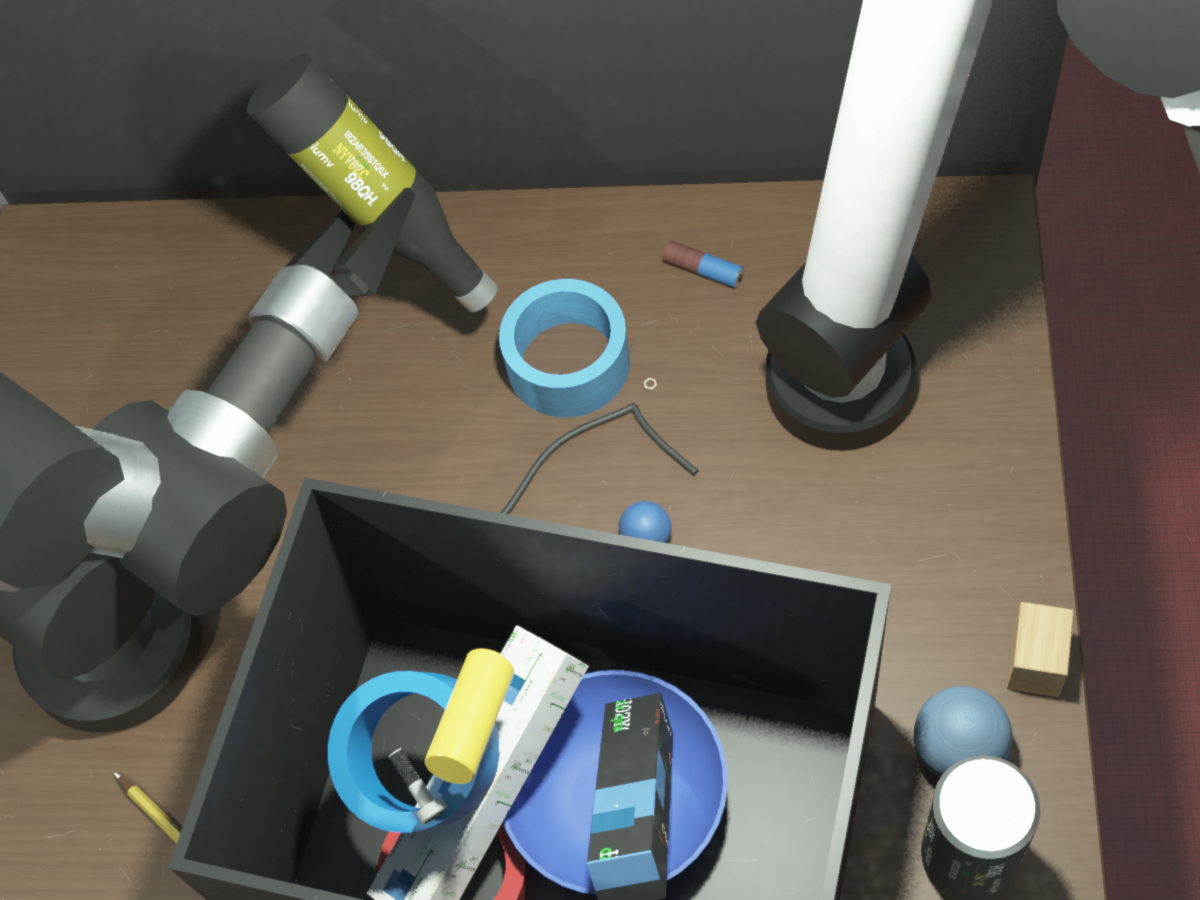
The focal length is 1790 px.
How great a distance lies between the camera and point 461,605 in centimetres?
127.9

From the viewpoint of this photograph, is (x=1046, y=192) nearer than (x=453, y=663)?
No

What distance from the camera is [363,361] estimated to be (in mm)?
1452

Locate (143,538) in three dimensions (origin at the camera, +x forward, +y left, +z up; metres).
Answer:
(1.157, 0.295, -0.057)

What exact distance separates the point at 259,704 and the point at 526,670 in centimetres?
17.9

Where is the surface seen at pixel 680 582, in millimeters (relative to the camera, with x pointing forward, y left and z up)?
(1143, -51, -85)

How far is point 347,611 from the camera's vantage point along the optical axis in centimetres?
126.7

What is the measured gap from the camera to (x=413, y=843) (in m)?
1.187

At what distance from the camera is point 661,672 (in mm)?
1302

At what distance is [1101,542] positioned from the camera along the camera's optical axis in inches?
80.60

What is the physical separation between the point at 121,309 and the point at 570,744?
1.802 feet

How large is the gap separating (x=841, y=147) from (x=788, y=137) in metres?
0.408

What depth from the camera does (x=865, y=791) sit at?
1251 millimetres

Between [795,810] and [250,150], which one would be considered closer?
[795,810]

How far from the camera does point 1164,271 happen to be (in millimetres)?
2205

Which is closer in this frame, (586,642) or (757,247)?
(586,642)

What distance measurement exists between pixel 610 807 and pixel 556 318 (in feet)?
1.495
